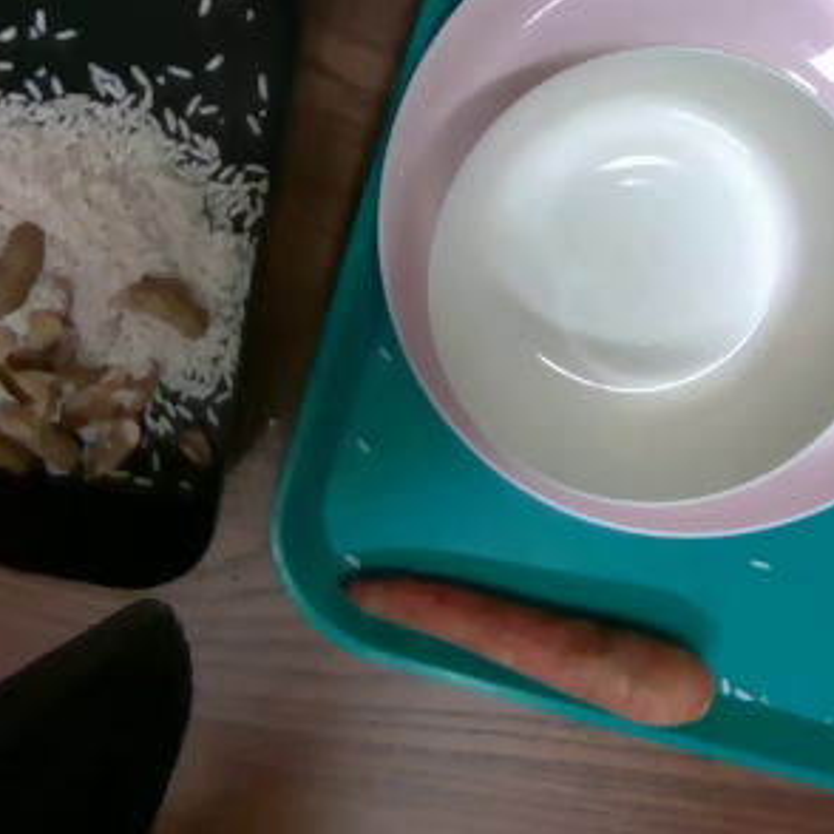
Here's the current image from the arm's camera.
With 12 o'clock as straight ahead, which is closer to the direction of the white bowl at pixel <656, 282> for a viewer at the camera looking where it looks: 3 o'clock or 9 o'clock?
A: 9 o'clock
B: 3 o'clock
B
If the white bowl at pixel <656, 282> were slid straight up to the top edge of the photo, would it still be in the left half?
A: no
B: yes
A
